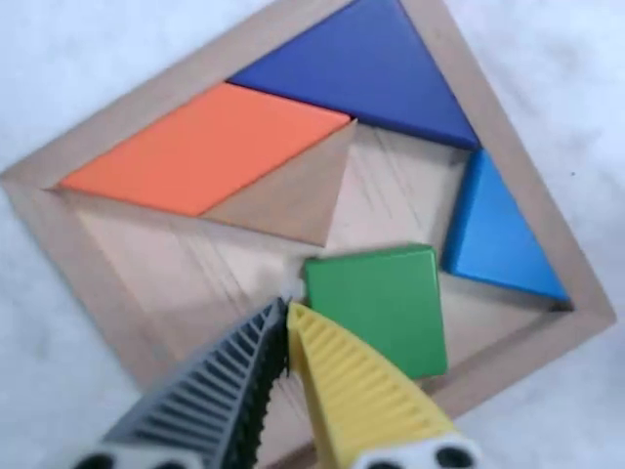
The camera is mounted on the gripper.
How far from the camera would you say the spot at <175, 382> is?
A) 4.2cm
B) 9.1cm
B)
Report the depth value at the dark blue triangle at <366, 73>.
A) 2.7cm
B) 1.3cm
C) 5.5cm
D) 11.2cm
D)
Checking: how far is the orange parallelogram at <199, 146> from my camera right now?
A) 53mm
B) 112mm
B)
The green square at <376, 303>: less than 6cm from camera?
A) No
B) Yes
A)
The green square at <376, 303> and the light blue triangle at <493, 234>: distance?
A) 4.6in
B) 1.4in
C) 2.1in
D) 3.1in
B)
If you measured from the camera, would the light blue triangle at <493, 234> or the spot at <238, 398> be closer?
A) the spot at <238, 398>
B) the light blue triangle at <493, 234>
A)
